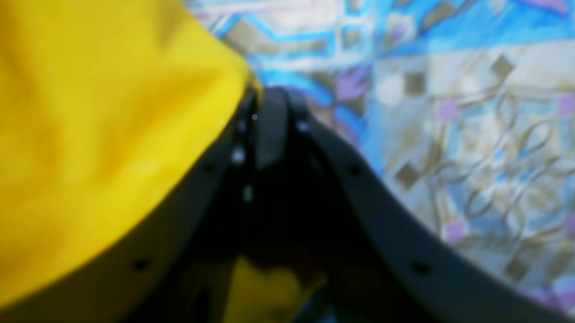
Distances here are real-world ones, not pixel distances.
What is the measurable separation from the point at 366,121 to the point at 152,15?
0.08 metres

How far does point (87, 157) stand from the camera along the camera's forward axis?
103mm

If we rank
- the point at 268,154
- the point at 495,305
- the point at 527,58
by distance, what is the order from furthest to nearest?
the point at 527,58
the point at 268,154
the point at 495,305

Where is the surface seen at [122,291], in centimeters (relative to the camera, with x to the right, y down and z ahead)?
(-2.4, 1.9, 5.3)

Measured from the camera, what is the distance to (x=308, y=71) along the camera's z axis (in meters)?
0.12

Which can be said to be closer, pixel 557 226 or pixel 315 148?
pixel 315 148

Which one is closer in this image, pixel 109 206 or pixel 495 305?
pixel 495 305

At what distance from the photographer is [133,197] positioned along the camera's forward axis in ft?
0.34

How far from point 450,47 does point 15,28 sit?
0.14 m

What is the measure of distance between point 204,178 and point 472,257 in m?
0.10

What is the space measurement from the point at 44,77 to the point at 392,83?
11.1 cm

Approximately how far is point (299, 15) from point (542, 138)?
0.310ft

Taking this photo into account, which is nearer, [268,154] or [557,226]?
[268,154]

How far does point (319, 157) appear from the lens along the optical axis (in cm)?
8.9

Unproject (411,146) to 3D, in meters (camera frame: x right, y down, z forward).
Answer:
(0.042, -0.005, 0.122)

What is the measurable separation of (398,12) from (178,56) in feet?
0.24

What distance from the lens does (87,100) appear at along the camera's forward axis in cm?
10.6

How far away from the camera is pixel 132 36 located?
0.11 m

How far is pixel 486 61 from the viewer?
121mm

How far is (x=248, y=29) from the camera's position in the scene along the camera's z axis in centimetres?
11.1

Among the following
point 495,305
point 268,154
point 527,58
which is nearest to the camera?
point 495,305

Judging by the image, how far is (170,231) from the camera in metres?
0.07

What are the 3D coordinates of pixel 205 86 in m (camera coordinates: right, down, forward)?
(-0.026, -0.023, 0.110)
